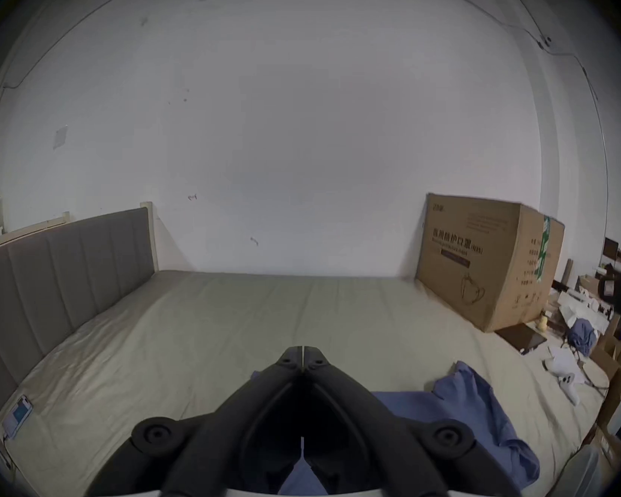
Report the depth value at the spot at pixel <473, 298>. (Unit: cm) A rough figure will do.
~69 cm
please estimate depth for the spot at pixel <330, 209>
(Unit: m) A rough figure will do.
~1.05 m
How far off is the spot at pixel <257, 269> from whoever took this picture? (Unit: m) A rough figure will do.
~1.09 m
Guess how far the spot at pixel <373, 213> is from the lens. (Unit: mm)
~1075 mm
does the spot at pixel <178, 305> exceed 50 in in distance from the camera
no
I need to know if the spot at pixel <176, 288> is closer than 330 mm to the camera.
no
